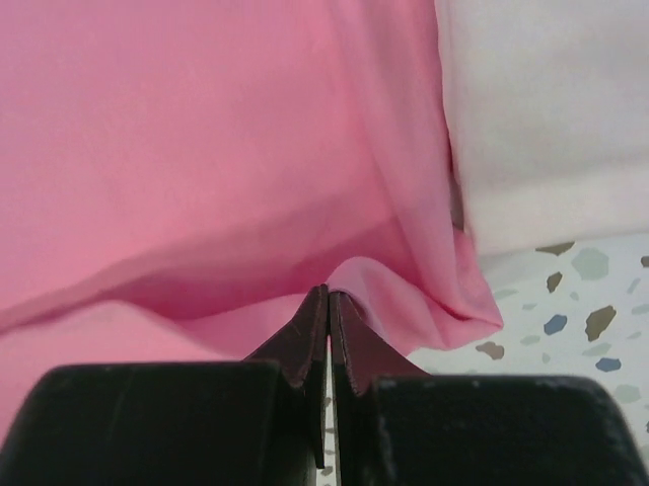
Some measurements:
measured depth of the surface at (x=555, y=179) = 0.16 m
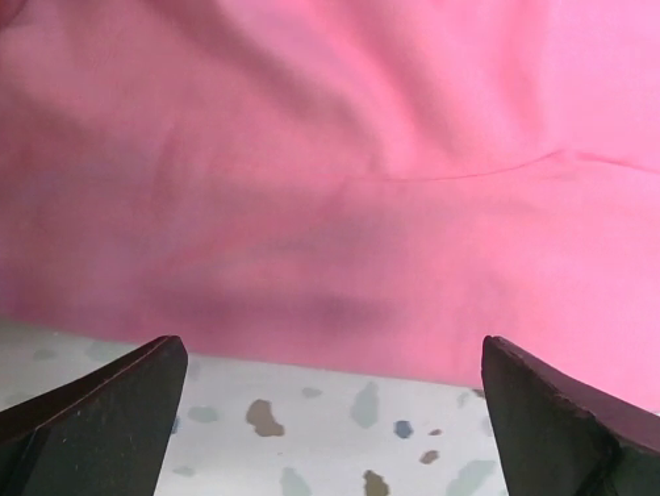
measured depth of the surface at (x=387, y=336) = 0.21 m
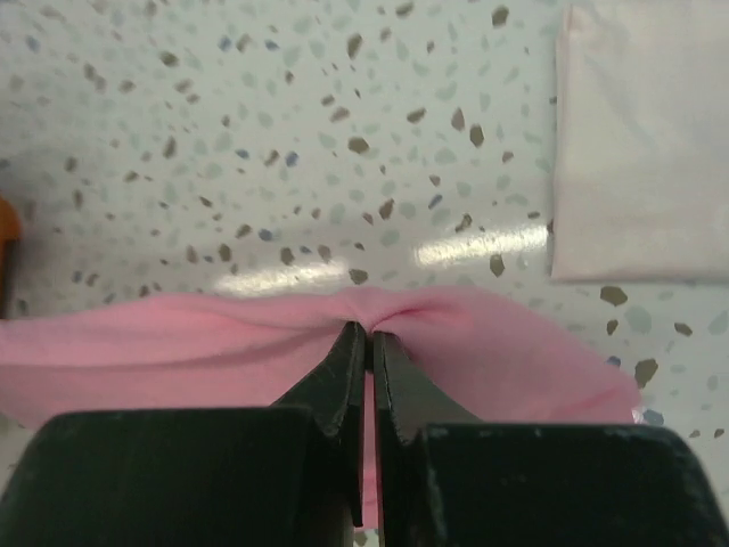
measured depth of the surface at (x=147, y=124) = 0.50 m
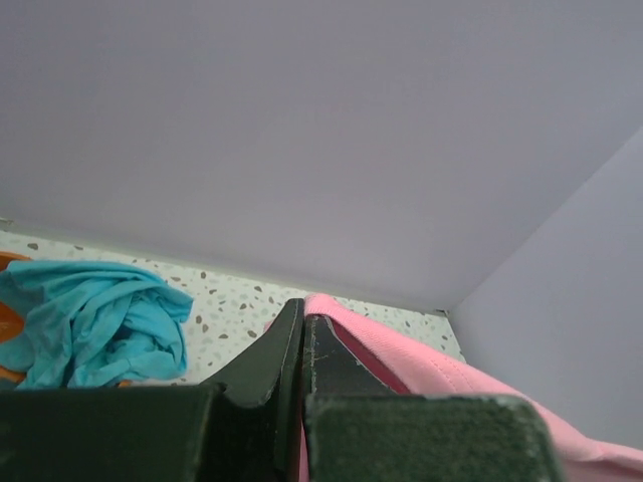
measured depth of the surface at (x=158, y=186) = 0.75 m
